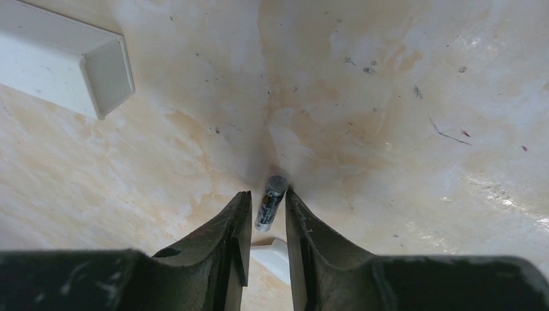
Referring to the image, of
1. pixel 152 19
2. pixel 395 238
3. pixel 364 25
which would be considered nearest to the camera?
pixel 364 25

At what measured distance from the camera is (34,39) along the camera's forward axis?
99 mm

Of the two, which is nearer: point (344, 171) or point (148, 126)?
point (344, 171)

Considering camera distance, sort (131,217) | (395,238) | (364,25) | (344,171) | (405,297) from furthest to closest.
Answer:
(131,217)
(395,238)
(344,171)
(364,25)
(405,297)

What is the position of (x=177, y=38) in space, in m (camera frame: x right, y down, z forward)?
(-0.038, -0.046, 0.107)

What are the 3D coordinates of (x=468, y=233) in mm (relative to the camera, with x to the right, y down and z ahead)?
(89, 35, 127)

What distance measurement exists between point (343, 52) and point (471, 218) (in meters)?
0.092

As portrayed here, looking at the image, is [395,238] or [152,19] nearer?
[152,19]

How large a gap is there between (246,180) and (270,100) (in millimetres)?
55

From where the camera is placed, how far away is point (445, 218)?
4.94 inches

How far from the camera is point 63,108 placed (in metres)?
0.161

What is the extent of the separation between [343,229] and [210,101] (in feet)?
0.320

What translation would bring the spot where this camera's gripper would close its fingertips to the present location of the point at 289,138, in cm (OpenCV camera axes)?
(1.0, -2.9, -2.6)

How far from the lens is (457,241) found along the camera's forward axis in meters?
0.133

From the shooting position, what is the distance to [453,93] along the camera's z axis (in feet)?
0.292

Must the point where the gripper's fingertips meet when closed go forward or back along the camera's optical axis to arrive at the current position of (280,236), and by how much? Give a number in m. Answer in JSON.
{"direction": "forward", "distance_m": 0.031}

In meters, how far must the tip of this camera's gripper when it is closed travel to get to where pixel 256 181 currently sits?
0.009

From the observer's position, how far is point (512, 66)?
0.079 meters

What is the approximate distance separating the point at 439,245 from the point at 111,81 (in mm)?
170

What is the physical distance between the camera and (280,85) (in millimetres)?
107

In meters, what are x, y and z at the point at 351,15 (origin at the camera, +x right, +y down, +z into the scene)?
(0.023, -0.043, 0.083)

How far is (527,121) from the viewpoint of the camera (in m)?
0.088

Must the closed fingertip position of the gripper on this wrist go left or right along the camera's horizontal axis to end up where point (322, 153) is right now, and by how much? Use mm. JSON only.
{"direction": "right", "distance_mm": 25}

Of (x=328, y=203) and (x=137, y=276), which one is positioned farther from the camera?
(x=328, y=203)

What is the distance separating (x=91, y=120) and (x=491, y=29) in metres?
0.186

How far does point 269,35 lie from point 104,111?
0.252ft

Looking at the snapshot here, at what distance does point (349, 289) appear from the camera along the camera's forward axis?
39 millimetres
